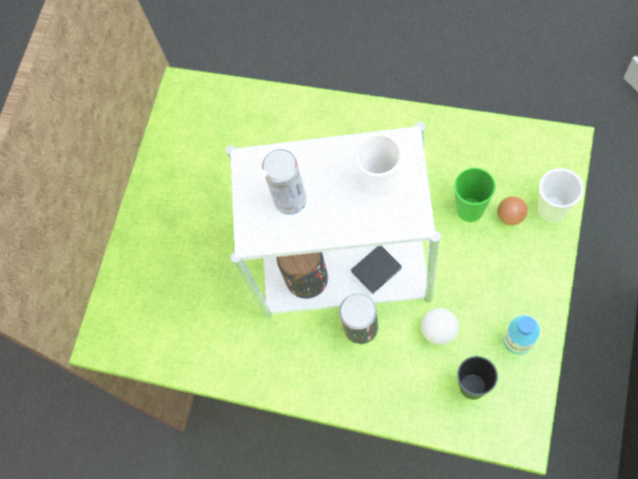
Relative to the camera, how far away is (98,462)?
2442mm

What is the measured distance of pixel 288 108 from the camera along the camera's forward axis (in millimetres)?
1746

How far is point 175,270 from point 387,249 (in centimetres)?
42.5

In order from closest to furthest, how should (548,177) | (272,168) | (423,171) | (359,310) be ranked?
(272,168), (423,171), (359,310), (548,177)

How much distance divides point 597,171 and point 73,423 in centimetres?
180.7

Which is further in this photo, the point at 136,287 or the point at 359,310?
the point at 136,287

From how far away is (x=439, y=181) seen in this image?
1653 mm

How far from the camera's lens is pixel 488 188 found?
1.555 meters

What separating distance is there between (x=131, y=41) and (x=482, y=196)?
2.467ft

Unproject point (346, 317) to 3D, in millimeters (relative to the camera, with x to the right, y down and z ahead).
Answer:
(48, 136, 1447)

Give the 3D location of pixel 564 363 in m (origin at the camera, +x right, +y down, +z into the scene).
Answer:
(0.711, 0.359, 2.421)

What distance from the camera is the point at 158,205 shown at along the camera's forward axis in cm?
169.5

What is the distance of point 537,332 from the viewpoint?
4.721ft

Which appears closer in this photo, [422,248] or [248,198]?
[248,198]

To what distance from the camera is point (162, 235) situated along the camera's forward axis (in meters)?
1.670

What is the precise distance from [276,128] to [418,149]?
1.621ft

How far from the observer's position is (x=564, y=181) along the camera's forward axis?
1557mm
